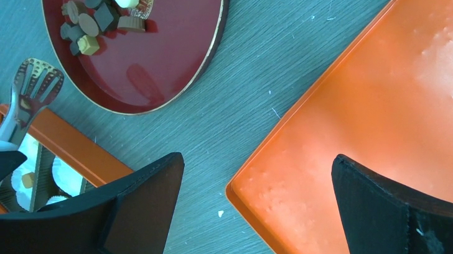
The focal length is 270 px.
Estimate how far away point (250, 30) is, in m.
0.293
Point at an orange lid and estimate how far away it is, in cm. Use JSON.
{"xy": [414, 105], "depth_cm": 24.3}
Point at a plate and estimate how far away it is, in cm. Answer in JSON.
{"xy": [145, 66], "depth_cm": 35.5}
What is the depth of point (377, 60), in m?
0.249
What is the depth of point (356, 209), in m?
0.113
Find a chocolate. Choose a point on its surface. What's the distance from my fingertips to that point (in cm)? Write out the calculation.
Where the fingertips would meet: at (255, 160), depth ≈ 14.9 cm
Chocolate: at (130, 23), depth ≈ 32.4 cm
Forward = object depth - fingertip depth = 32.4 - 14.9 = 17.5 cm
Right of the fingertips ≈ -15.4 cm
Down from the fingertips ≈ -14.5 cm
Straight-line distance = sqrt(forward^2 + right^2 + down^2) = sqrt(17.5^2 + (-15.4)^2 + (-14.5)^2) = 27.5 cm
